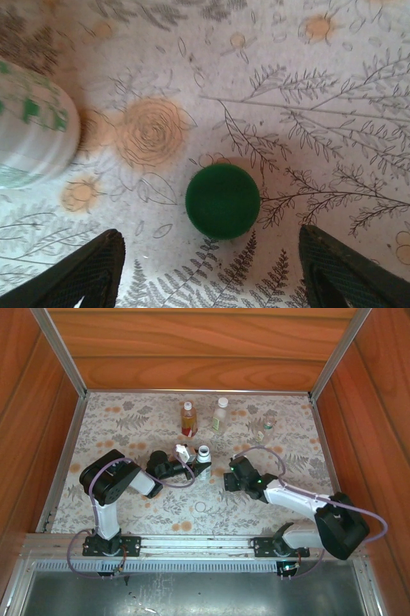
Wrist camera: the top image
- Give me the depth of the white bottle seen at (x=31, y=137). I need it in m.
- About 0.114 metres
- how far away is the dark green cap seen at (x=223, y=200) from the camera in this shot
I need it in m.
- About 0.126 metres
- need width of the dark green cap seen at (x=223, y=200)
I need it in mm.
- About 38 millimetres
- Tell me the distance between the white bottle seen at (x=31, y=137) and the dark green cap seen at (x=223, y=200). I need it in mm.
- About 95 millimetres
